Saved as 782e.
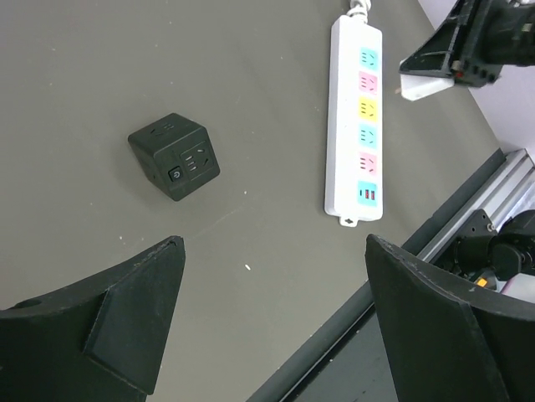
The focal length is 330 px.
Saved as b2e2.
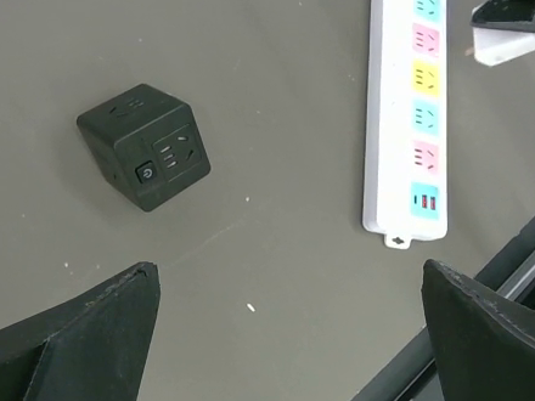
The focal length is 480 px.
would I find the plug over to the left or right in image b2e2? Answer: left
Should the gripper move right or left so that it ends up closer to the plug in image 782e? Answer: left
